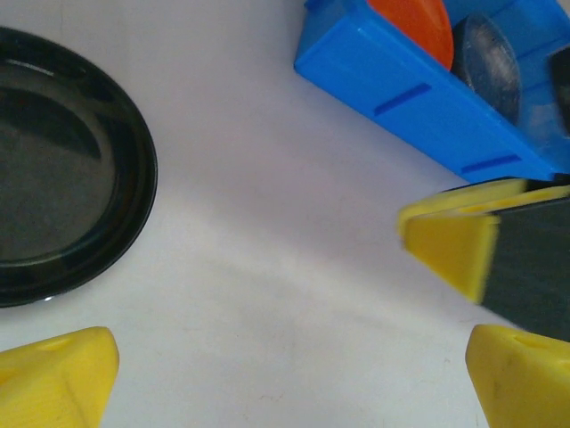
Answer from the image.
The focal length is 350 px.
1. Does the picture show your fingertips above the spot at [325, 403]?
yes
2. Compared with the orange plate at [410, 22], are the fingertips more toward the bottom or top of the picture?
bottom
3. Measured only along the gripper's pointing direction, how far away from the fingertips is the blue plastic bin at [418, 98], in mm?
244mm
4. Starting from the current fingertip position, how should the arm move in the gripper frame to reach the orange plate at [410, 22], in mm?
127mm right, 94mm up, 347mm forward
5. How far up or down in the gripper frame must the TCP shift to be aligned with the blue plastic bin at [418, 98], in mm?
31mm up
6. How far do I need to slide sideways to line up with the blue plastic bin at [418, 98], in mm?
110mm right
